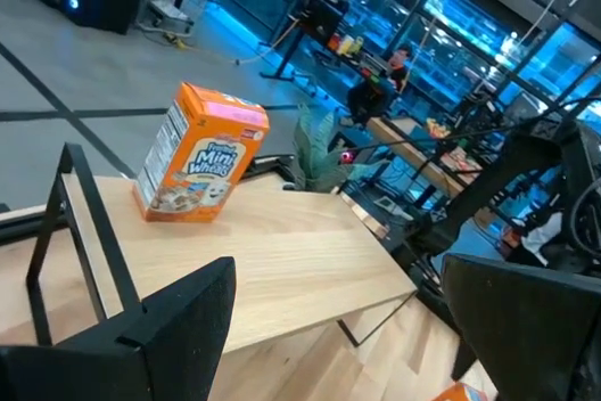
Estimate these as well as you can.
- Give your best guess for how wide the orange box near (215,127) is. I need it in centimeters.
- Looks like 7.9 centimeters.
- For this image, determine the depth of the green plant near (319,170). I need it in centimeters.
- That's 65.1 centimeters.
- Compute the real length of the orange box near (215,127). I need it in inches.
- Maybe 5.0 inches.
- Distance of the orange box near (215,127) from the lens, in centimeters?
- The camera is 28.8 centimeters from the orange box near (215,127).
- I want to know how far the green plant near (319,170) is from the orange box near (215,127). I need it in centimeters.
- Looks like 37.6 centimeters.
